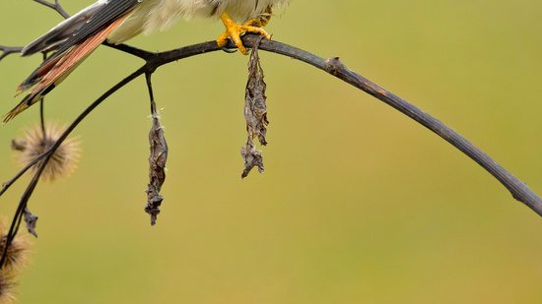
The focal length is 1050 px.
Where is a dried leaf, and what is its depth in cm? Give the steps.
Pixel: (254, 114)
Edge pixels: (245, 177), (256, 42)
Size in pixels = √((256 − 245)² + (177 − 42)²) = 135 px
Actual size ≈ 6.2 cm
Depth = focal length × actual size / size in pixels = 1050 × 6.2 / 135 = 48.2 cm
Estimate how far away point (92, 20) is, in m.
0.542
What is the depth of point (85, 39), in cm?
53.3
